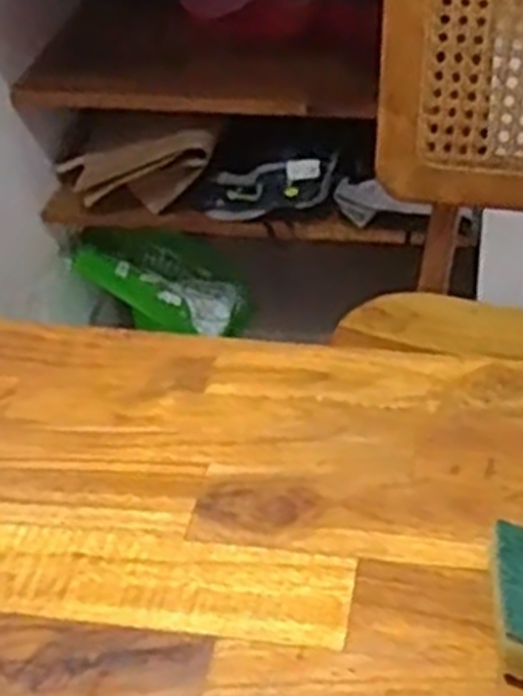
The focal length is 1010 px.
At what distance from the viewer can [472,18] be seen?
2.944ft

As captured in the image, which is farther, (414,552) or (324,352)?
(324,352)

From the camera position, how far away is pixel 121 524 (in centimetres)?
48.9

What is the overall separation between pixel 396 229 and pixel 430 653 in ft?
4.008

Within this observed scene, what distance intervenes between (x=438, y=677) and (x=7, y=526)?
0.217m

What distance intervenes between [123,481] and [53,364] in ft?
0.337

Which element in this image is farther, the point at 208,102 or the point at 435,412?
the point at 208,102

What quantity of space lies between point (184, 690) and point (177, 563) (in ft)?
0.223

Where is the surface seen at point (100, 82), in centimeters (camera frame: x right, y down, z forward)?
(-25.1, -41.7, 163.6)

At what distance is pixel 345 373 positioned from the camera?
558 millimetres

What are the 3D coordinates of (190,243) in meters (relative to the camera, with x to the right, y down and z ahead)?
(-0.133, -0.198, 1.957)

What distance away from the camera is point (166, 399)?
1.813ft

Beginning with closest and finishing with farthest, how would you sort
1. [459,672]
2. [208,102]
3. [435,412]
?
1. [459,672]
2. [435,412]
3. [208,102]

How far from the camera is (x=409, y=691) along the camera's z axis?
0.407 m

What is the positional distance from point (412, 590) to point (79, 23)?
1389 mm

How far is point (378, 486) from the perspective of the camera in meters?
0.496

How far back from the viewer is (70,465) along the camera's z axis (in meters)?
0.521

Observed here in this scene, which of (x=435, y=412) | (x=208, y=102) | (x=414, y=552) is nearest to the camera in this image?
(x=414, y=552)

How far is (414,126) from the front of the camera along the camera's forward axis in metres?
0.950

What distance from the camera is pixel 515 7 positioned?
2.913 ft

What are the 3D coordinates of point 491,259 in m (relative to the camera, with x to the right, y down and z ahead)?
(0.341, -0.130, 1.486)

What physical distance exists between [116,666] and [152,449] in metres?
0.127

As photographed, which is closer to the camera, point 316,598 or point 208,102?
point 316,598
